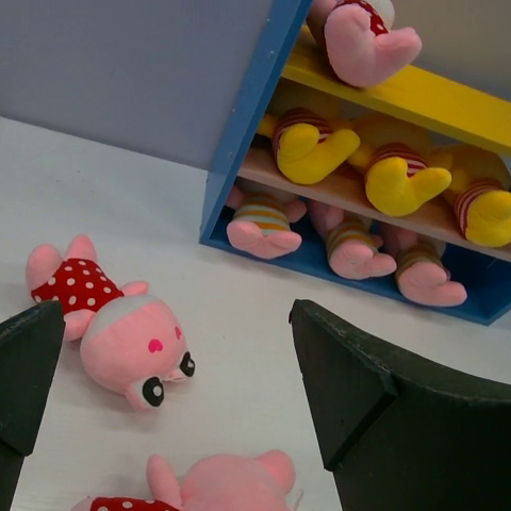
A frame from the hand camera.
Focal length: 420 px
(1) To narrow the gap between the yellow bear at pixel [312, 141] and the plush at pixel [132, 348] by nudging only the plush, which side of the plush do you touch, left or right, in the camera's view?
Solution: Left.
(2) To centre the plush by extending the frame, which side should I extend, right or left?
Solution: Left.
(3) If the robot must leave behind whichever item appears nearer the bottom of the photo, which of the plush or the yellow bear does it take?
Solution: The yellow bear.
